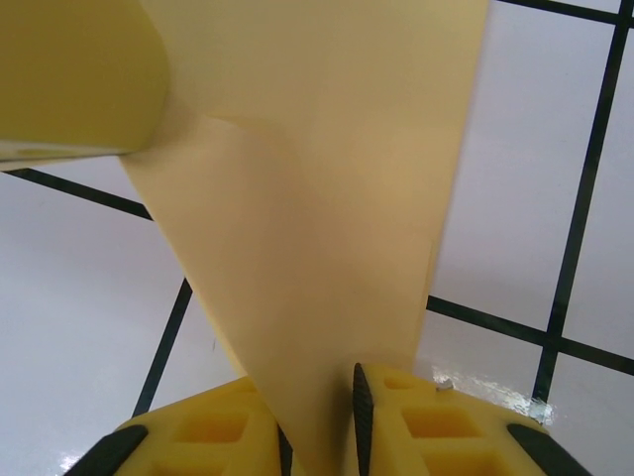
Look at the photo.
the surface at column 273, row 71 distance from viewpoint: 11.9 cm.
depth at the surface at column 466, row 234: 11.0 cm.
estimated depth of the surface at column 479, row 172: 11.3 cm.
spatial distance the surface at column 595, row 116 to the surface at column 466, row 234: 5.3 cm.
depth reading for the surface at column 571, row 259: 10.6 cm.
camera-to-surface at column 351, row 330 distance: 10.5 cm.
